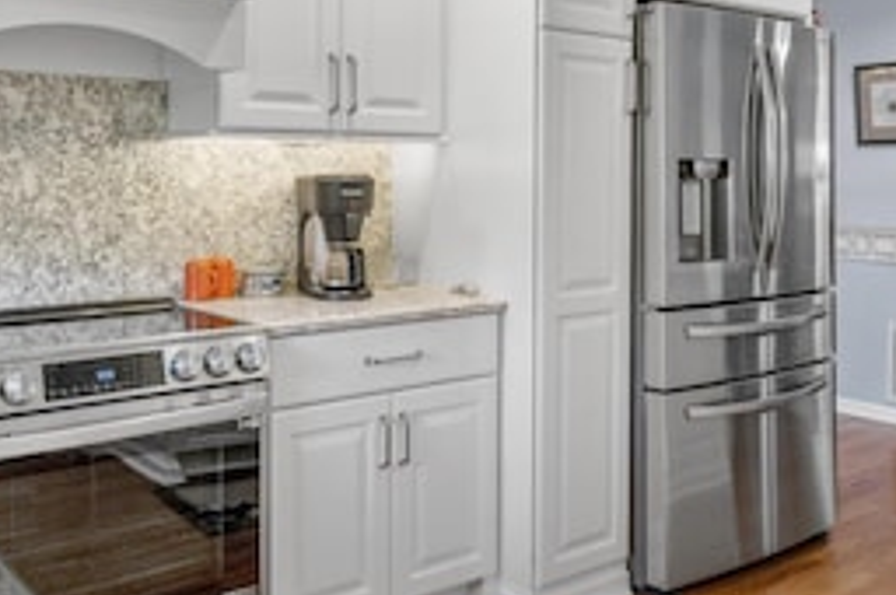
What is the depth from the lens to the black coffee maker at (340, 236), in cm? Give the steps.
Opposite edges: (333, 174), (333, 298)
Real span parallel to the image plane ≈ 35.9 cm
Span in pixels = 298 - 174 = 124 px
Focal length ≈ 1090 px
Distance = focal length * real span / span in pixels = 1090 * 35.9 / 124 = 315.6 cm
